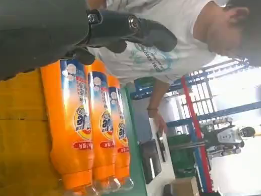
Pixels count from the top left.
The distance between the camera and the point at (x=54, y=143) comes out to 36 cm.
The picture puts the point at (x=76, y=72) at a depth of 42 cm.
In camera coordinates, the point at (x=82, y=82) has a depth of 43 cm.
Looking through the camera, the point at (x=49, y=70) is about 39 cm away.
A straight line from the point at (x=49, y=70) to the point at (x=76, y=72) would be 5 cm long.
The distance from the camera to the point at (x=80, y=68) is 43 cm.
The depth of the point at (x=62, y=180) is 38 cm.
